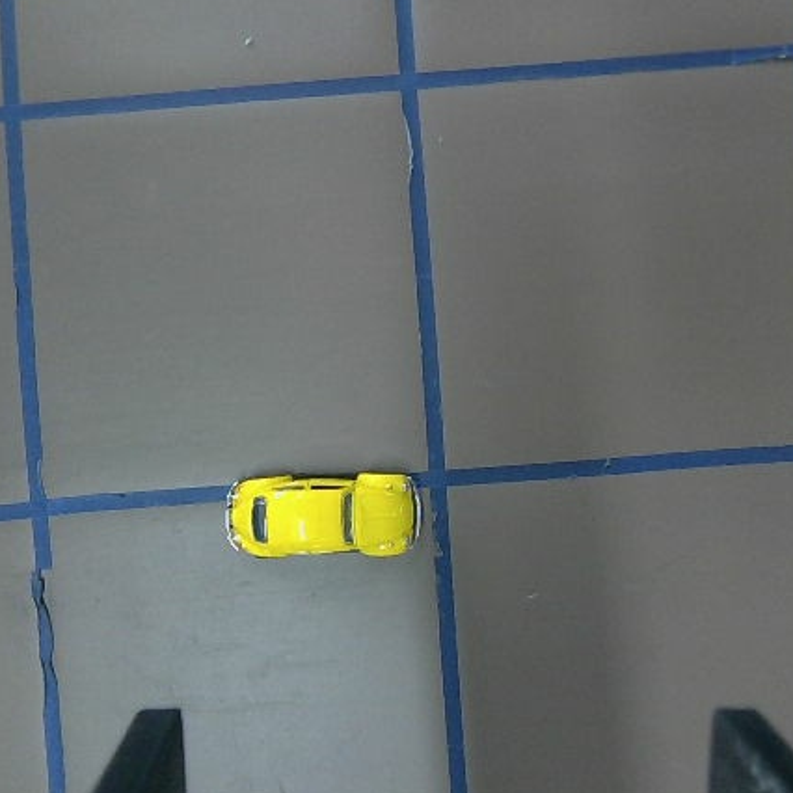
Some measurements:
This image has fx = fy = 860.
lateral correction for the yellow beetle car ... left
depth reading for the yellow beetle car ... 48 cm
